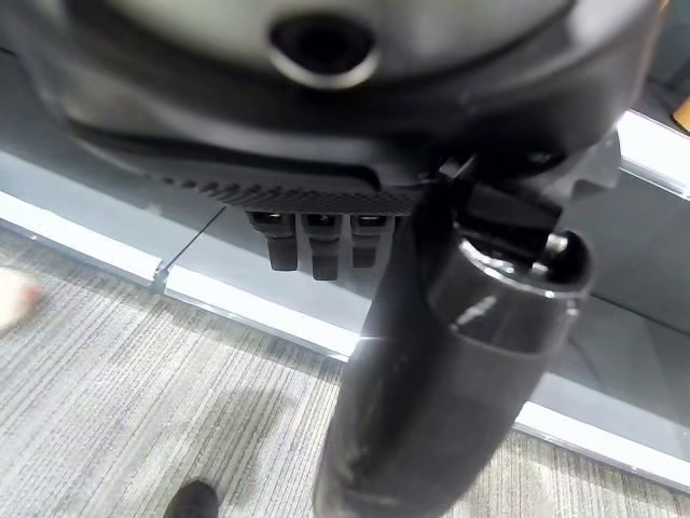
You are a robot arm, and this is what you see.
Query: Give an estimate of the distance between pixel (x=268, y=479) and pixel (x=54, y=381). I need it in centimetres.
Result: approximately 36.5cm
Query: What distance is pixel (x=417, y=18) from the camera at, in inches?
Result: approximately 1.6in
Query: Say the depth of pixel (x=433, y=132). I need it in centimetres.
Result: approximately 5.2cm
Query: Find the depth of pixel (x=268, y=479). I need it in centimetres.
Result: approximately 51.3cm
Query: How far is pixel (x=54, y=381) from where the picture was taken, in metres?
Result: approximately 0.501m
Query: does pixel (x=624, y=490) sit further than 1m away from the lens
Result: no
